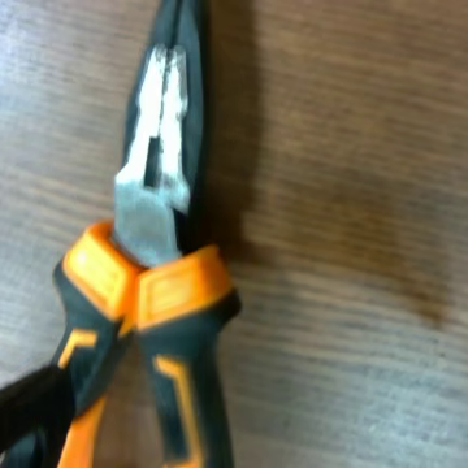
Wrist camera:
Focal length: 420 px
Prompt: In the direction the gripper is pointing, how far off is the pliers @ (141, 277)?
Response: roughly 0.7cm

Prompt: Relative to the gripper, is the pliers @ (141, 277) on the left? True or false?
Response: true

